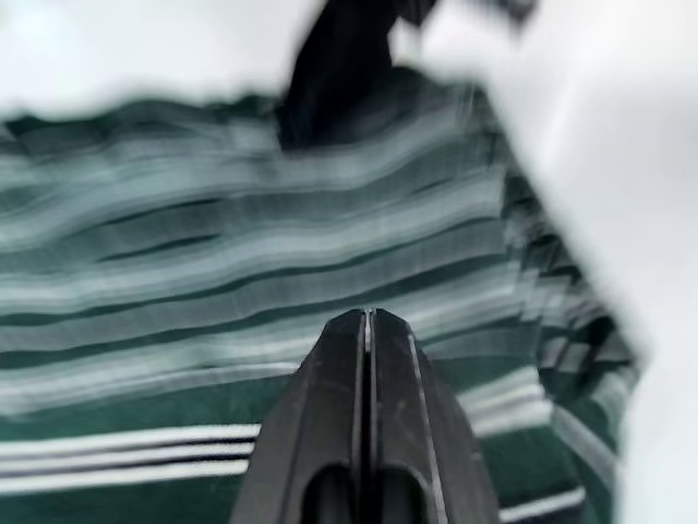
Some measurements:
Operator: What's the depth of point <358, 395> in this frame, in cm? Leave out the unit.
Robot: 6.1
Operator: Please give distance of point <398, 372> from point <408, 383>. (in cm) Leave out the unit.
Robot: 0.3
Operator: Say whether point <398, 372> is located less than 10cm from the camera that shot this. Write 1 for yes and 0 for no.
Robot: 1
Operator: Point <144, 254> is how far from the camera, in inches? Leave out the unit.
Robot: 6.7
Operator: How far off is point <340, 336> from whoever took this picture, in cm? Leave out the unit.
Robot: 7.3
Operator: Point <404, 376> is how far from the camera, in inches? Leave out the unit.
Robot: 2.5
